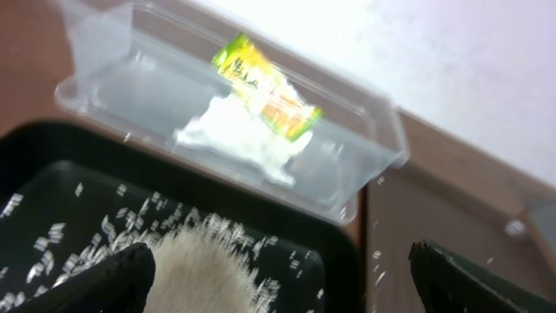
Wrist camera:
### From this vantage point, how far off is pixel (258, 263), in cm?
Close to 23.7 centimeters.

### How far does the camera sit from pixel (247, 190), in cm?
It's about 23.8 centimeters away.

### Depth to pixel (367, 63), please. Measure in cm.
Its depth is about 56.4 centimeters.

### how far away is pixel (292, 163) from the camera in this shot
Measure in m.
Roughly 0.274 meters.

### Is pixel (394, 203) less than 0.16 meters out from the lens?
No.

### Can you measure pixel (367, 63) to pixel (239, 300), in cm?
Around 50.5 centimeters, point to point.

